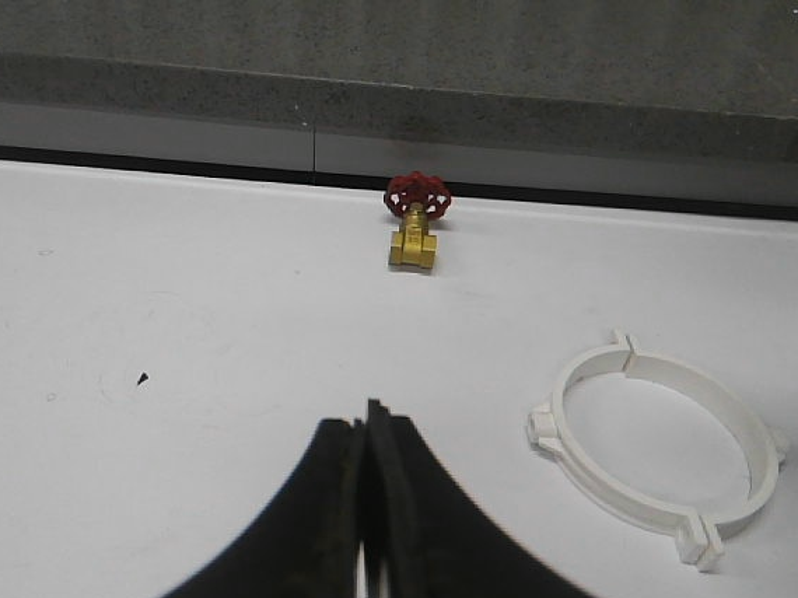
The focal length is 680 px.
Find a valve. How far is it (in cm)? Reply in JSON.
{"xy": [419, 199], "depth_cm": 53.1}
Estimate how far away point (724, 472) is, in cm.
39.8
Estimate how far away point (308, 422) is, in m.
0.407
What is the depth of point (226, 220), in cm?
54.8
